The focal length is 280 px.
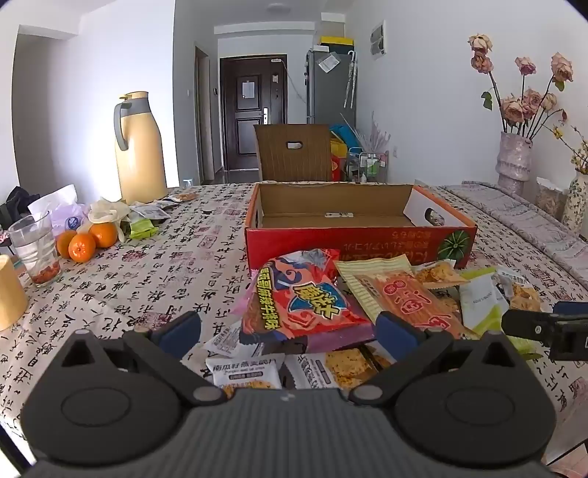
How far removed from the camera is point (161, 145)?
0.666 meters

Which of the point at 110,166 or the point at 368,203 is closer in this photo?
the point at 368,203

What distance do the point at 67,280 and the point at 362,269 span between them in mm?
431

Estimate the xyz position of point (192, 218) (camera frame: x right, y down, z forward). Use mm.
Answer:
(-203, -57, 550)

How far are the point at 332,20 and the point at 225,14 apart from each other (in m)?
1.614

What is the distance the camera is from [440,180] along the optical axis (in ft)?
4.475

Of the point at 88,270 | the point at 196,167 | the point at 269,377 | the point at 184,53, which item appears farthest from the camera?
the point at 196,167

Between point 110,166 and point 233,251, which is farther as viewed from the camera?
point 110,166

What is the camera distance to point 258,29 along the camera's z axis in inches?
136.11

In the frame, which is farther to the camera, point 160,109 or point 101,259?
point 160,109

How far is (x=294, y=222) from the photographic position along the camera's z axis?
0.519 meters

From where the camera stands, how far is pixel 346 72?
267.0 cm

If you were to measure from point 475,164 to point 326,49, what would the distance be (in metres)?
2.481

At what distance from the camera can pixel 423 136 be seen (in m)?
1.492

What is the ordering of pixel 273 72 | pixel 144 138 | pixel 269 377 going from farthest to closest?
pixel 273 72 > pixel 144 138 > pixel 269 377

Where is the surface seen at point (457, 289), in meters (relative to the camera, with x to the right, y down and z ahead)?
(0.199, 0.051, 0.279)

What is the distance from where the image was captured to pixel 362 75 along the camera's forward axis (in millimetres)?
2491

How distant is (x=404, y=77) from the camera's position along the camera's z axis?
1585 millimetres

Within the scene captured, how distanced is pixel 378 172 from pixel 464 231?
6.546 feet

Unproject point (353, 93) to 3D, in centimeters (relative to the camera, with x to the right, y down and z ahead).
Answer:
(74.5, -178.2, 279.0)

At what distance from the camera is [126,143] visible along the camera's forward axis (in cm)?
57.7

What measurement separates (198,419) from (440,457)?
4.9 cm

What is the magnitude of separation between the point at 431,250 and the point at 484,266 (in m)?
0.127
